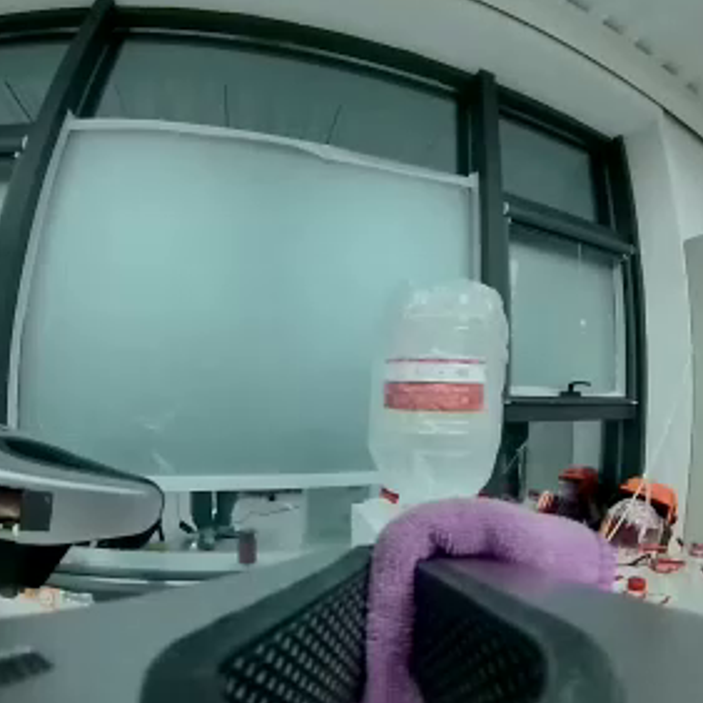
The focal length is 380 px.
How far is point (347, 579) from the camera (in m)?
0.087
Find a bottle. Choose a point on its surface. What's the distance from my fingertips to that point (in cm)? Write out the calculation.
Where the fingertips would meet: at (377, 535), depth ≈ 10.7 cm
Bottle: at (439, 372), depth ≈ 67.4 cm
Forward = object depth − fingertip depth = 67.4 − 10.7 = 56.7 cm
Right of the fingertips ≈ 7.8 cm
Down from the fingertips ≈ -2.8 cm
Straight-line distance = √(forward² + right² + down²) = √(56.7² + 7.8² + (-2.8)²) = 57.3 cm
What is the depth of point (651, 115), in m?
1.611
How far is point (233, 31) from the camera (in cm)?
116.2
